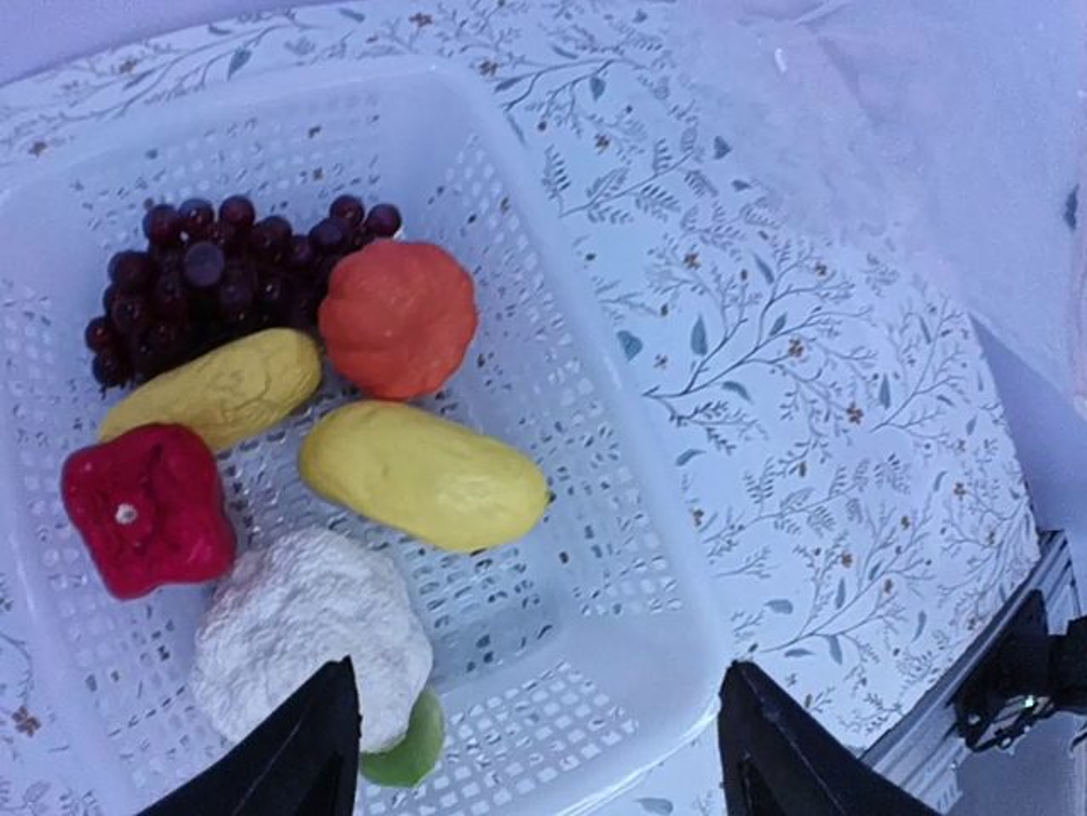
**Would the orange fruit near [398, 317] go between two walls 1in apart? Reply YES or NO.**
NO

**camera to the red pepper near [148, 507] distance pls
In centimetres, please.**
~18.6cm

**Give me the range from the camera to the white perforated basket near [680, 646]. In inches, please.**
~9.1in

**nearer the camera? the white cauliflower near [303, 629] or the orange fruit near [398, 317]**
The white cauliflower

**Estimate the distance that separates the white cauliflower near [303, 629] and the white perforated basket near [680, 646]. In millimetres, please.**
~158mm

